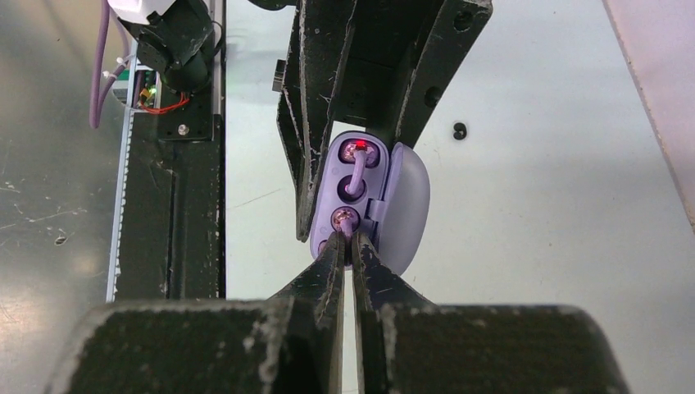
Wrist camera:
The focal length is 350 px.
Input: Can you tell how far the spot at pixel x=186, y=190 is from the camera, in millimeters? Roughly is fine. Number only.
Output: 466
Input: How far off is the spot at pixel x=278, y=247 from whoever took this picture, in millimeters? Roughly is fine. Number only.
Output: 461
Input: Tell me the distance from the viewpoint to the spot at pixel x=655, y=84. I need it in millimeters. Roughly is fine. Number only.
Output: 609
